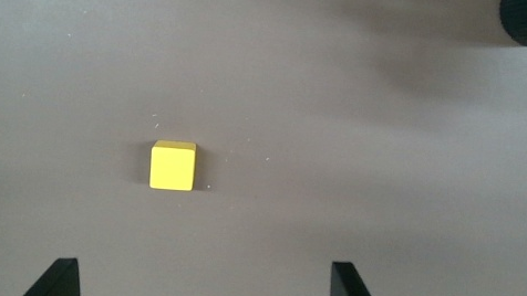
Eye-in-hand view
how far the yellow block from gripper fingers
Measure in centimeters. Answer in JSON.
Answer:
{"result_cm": 32.9}
